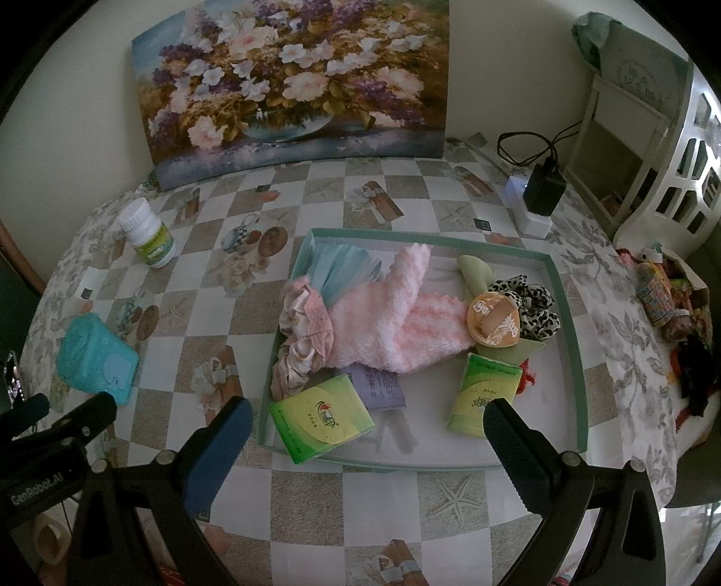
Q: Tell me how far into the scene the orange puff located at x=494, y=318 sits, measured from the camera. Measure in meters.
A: 0.217 m.
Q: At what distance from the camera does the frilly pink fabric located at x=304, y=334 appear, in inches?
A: 8.3 in.
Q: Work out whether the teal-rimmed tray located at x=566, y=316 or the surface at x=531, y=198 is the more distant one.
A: The surface at x=531, y=198.
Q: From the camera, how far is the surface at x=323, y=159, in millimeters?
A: 446 mm.
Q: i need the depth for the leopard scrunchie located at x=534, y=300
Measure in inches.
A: 9.6 in.
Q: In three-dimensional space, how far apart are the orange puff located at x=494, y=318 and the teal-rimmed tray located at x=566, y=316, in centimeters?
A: 11.8 cm.
